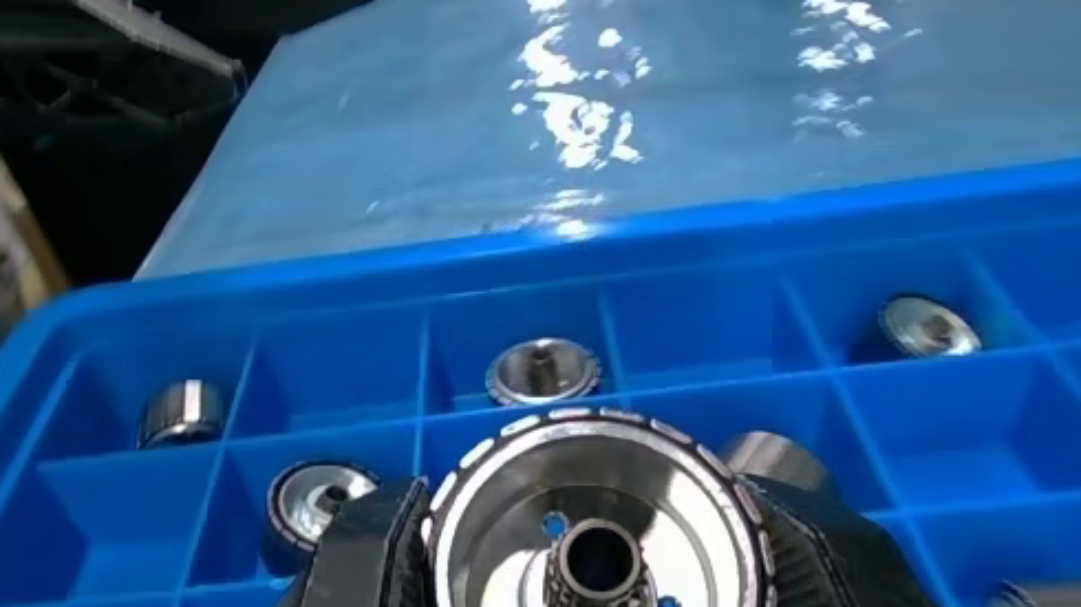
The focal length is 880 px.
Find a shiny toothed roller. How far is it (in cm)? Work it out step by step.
Position in the image: (590, 588)
Edges: (435, 598), (774, 577)
Apparent size = √((774 - 435)² + (598 - 577)²) = 340 px
Actual size ≈ 3.2 cm
Distance = focal length × actual size / apparent size = 880 × 3.2 / 340 = 8.3 cm
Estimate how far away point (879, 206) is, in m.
0.235
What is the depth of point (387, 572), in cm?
7.8
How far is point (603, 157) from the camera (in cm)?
41.3
